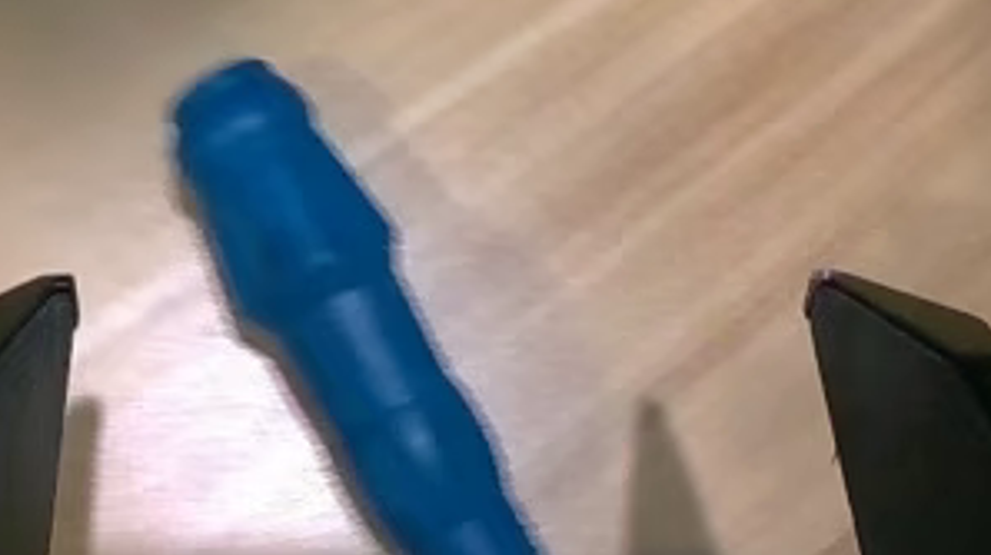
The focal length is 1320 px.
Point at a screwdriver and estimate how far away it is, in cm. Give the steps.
Position in the image: (300, 240)
Edge pixels: (347, 478), (475, 414)
Size in the image = √((475 - 347)² + (478 - 414)²) = 143 px
Actual size ≈ 1.7 cm
Depth = focal length × actual size / size in the image = 1320 × 1.7 / 143 = 15.7 cm
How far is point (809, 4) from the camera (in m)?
0.190
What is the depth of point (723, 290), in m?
0.180
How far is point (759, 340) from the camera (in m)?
0.180
